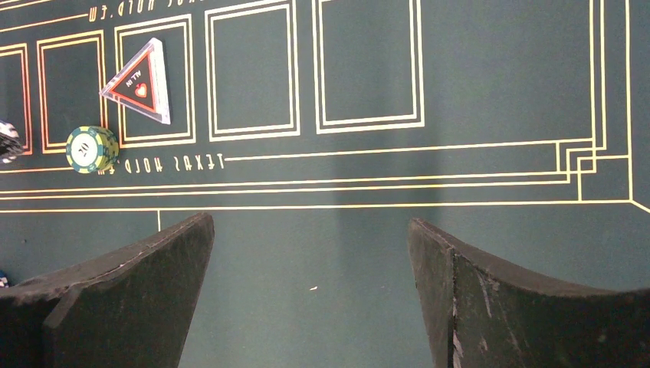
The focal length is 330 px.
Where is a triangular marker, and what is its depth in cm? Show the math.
Pixel: (136, 88)
Opposite edges: (134, 110), (162, 47)
Span in pixels = √((162 − 134)² + (110 − 47)²) = 69 px
Real span ≈ 5.9 cm
Distance from the camera = focal length × real span ÷ span in pixels = 330 × 5.9 ÷ 69 = 28.2 cm
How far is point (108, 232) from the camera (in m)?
0.299
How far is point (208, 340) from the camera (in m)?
0.277
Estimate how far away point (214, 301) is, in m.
0.275
